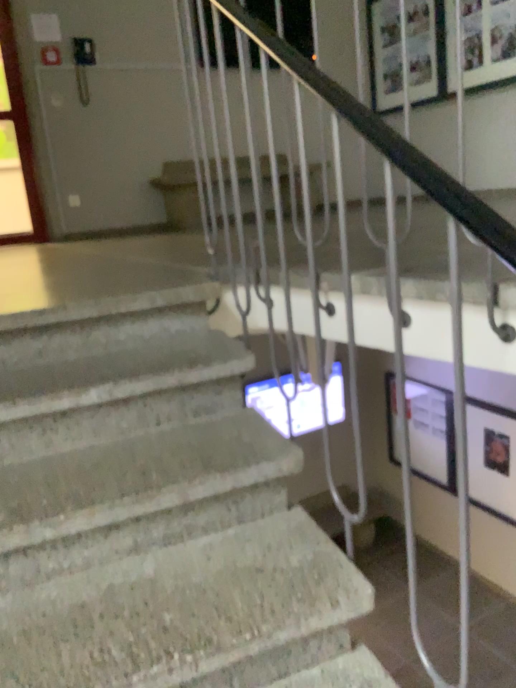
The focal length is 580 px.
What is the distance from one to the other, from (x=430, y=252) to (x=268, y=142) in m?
1.07

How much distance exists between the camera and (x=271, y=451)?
137 centimetres

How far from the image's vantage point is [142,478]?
1276 millimetres

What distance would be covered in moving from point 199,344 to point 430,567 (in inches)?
33.9

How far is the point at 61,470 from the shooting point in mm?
1342

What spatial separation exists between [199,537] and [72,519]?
11.3 inches

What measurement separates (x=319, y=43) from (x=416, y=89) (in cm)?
36

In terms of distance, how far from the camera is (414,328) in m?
1.40

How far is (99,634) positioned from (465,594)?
2.09ft

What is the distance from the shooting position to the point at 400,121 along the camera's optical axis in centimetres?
136

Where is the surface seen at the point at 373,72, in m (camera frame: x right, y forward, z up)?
(0.28, 1.38, 0.62)

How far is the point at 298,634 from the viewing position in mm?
1071

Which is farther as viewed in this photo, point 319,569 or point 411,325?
point 411,325

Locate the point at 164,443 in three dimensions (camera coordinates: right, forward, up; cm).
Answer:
(-23, 145, -27)

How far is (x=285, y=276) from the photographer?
5.54 ft

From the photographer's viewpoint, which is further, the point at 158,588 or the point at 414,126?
the point at 414,126

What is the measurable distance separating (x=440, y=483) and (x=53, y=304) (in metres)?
1.33

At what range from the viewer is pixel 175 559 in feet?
4.02

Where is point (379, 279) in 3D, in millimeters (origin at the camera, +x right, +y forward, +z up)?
(371, 1768, 173)

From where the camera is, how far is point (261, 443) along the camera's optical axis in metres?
1.41

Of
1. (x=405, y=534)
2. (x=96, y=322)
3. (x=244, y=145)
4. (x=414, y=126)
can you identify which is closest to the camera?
(x=405, y=534)

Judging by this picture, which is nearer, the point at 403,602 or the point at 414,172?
the point at 414,172

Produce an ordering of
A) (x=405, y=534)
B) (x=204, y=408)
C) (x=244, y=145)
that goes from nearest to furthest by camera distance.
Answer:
1. (x=405, y=534)
2. (x=244, y=145)
3. (x=204, y=408)
